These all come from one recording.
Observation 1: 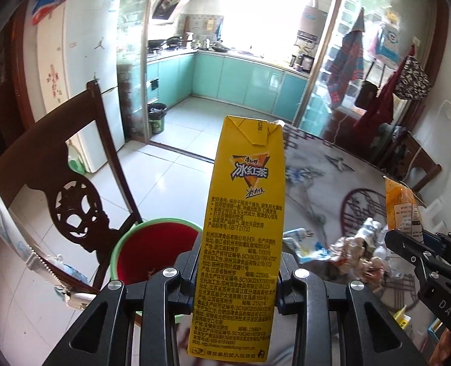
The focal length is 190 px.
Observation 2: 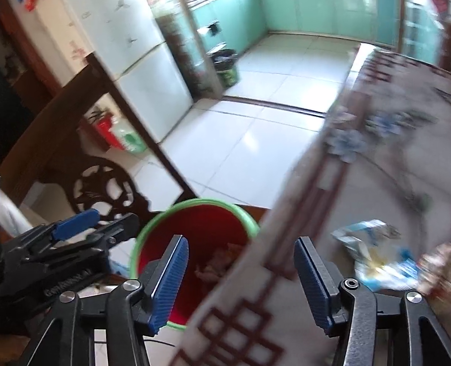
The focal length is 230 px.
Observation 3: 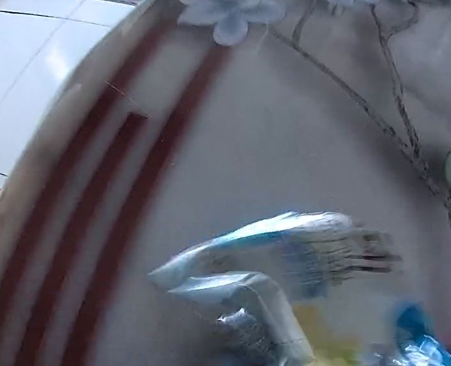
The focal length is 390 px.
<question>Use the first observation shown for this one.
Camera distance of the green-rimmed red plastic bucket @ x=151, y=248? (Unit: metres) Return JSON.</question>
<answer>{"value_m": 0.45}</answer>
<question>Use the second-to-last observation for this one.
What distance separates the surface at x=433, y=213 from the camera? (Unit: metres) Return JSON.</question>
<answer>{"value_m": 0.20}</answer>
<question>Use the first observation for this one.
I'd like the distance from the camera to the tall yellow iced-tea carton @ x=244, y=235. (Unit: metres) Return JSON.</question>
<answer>{"value_m": 0.08}</answer>
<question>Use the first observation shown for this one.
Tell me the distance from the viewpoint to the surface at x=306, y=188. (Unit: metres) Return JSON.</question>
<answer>{"value_m": 0.46}</answer>
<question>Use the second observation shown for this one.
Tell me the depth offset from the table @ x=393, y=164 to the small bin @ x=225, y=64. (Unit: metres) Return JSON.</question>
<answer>{"value_m": 1.39}</answer>
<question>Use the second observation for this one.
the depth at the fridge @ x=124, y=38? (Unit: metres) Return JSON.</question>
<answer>{"value_m": 1.09}</answer>
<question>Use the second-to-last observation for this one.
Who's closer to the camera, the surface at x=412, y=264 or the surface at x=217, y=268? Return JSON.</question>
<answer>{"value": "surface at x=412, y=264"}</answer>
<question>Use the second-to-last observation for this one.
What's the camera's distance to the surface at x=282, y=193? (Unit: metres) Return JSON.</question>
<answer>{"value_m": 0.31}</answer>
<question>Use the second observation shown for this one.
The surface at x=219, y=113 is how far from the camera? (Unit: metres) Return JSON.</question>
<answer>{"value_m": 1.65}</answer>
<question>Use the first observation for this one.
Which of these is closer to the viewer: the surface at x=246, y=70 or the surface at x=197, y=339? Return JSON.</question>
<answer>{"value": "surface at x=197, y=339"}</answer>
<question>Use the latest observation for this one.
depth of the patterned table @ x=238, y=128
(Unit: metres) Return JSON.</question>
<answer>{"value_m": 0.16}</answer>
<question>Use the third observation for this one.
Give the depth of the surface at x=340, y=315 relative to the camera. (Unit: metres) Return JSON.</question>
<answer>{"value_m": 0.12}</answer>
